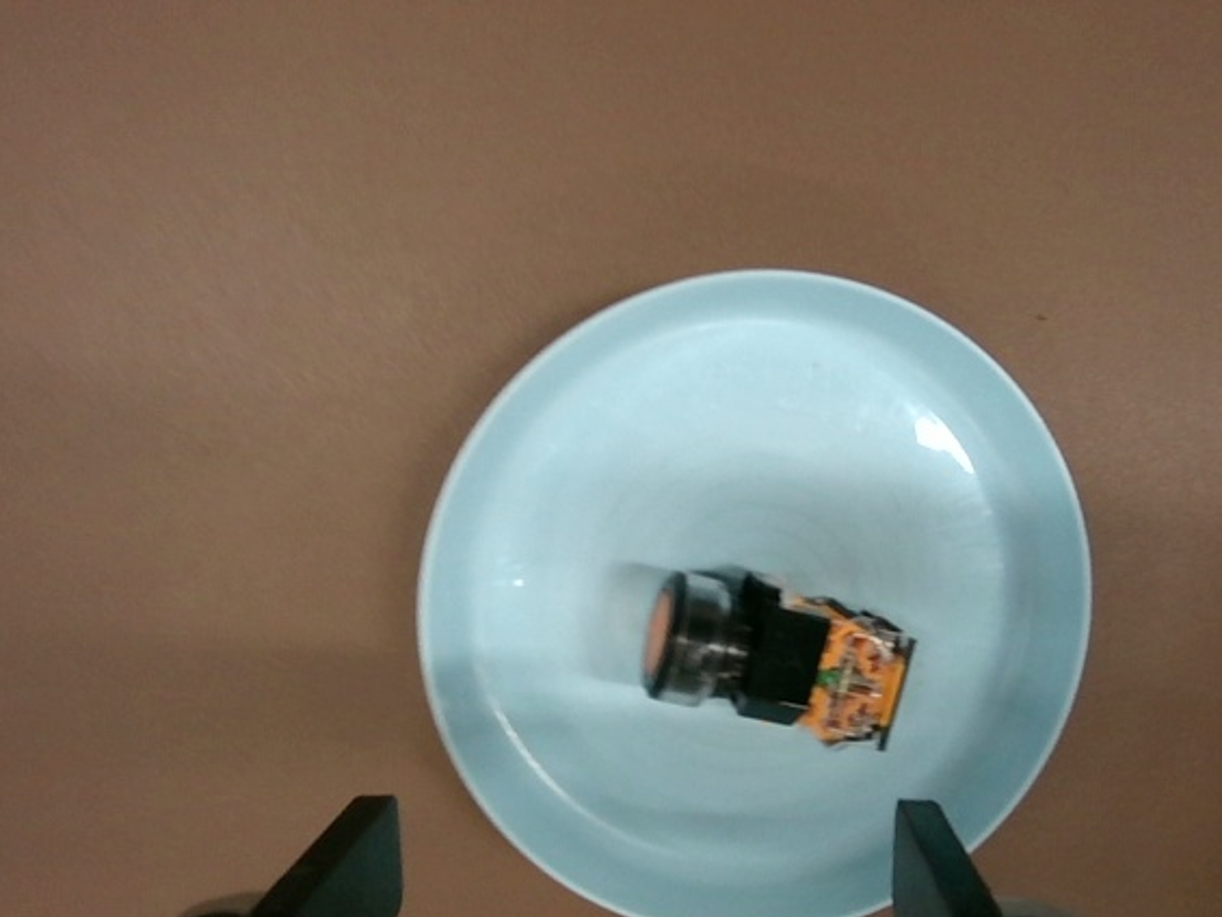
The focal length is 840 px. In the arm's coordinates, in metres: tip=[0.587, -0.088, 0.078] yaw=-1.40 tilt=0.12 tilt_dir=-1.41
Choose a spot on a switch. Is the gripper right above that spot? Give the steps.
Switch: pixel (768, 660)
Where the gripper would land: (629, 718)
Gap right in the image ≈ 0.036 m
Gap up in the image ≈ 0.022 m
Image right, in the arm's axes = (cos(yaw), sin(yaw)) = (cos(-1.40), sin(-1.40)) = (0.170, -0.985)
Image up, in the arm's axes = (-sin(yaw), cos(yaw)) = (0.985, 0.170)
Move = gap right × image right + gap up × image up = 0.036 × (0.170, -0.985) + 0.022 × (0.985, 0.170) = (0.028, -0.032) m
Target = tip + move = (0.587, -0.088) + (0.028, -0.032) = (0.615, -0.120) m
Distance to move = √(0.028² + (-0.032)²) = 0.043 m
Lined up (within 0.02 m)? 0.043 ≥ 0.02, so no
